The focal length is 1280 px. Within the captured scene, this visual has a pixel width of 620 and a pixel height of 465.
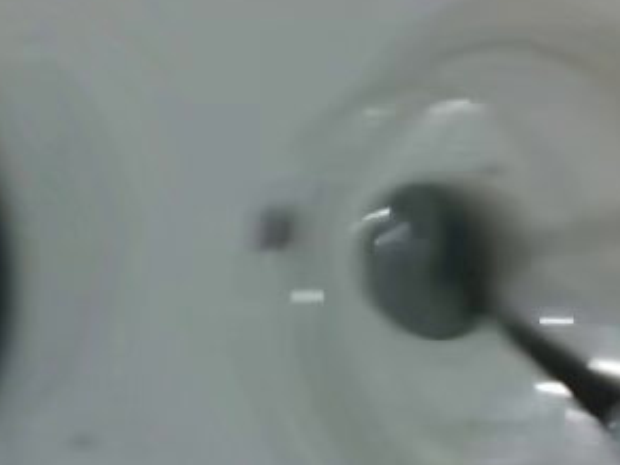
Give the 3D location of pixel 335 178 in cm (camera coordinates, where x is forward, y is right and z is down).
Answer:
(24.9, 0.5, -1.0)

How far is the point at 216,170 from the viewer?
0.27m

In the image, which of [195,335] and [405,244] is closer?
[405,244]

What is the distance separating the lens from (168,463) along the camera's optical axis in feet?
0.94

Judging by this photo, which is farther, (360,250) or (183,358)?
(183,358)

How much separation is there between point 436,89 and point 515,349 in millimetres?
48

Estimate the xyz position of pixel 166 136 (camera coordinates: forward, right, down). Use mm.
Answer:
(287, -32, -21)

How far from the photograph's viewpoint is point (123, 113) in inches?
11.72

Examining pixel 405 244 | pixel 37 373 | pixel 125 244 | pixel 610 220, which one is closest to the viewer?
pixel 610 220

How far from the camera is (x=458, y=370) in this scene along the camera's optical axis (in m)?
0.23

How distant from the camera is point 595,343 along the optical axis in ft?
0.68

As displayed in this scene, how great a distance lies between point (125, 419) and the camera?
0.981 feet

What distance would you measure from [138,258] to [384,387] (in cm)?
8.0

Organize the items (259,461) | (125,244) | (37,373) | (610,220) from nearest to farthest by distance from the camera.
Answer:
1. (610,220)
2. (259,461)
3. (125,244)
4. (37,373)

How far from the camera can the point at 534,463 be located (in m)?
0.22

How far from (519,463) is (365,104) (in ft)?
0.24

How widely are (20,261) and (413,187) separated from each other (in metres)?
0.14

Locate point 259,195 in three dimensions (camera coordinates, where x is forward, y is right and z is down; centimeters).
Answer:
(26.5, -1.0, -0.8)

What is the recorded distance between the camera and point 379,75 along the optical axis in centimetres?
24.1

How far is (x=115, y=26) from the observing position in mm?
300

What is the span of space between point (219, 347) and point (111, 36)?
0.08 metres

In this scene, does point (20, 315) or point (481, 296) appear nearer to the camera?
point (481, 296)
